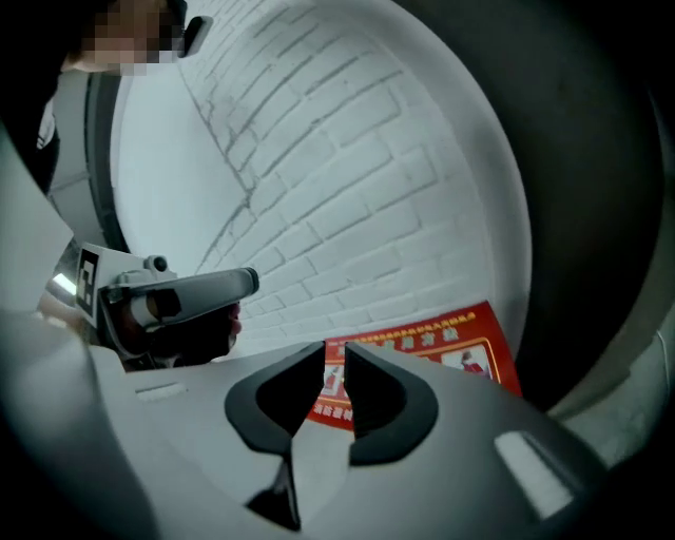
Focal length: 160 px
Operator: Measure the point near 464,344 to the spot at 341,196, straight line. Report lengths in centimeters. Just the number.
Robot: 31.1
Operator: Guess how far the spot at 193,256 is from the lens. Report lengths in centimeters. Just the number.
Robot: 55.2
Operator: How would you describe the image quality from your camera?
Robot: Somewhat soft, with fisheye distortion and dark corners.
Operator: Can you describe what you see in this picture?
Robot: A wide fisheye view shows black gripper fingers in front of a red printed panel with Chinese writing, with a white brick wall behind, a grey and black device on the left and a person with a blurred face at the top left.
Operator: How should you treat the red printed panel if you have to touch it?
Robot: Touch it gently and avoid scraping its printed surface with your fingertips.
Operator: distance from camera to the point near 464,344? Report lengths in centimeters. Just the number.
Robot: 18.1
